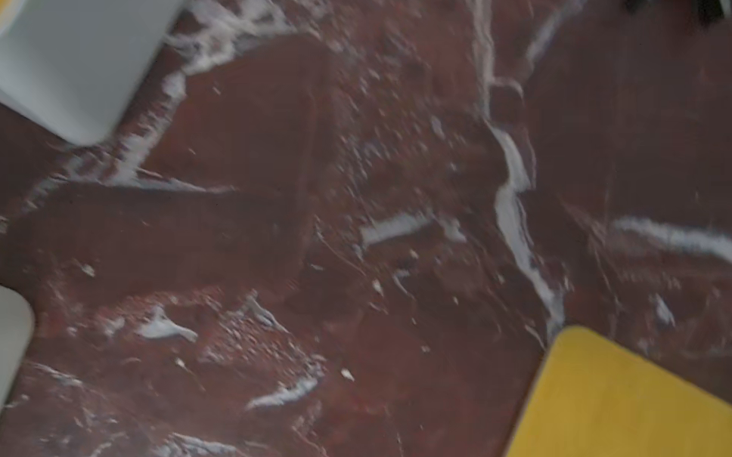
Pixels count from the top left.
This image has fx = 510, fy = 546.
- what depth is the point at [534, 281] at
Answer in millimetres. Answer in JSON.
- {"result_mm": 249}
- Give me the depth of the point at [572, 392]. Answer in millimetres. Answer in JSON.
- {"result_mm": 241}
- I want to know how far the point at [510, 75] is from the camera. Answer in millimetres. Answer in JSON.
- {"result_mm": 265}
- So how far away from us is the point at [215, 158] in this picture? Answer in millimetres. Answer in JSON.
- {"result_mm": 232}
- What's the camera depth reading for the point at [126, 179]? Answer in millimetres. Answer in JSON.
- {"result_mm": 224}
- Depth of the point at [647, 44] from the viewer? Answer in millimetres. Answer in JSON.
- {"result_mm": 280}
- Estimate depth: the point at [438, 46]. Answer in millimetres. Answer in JSON.
- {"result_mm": 261}
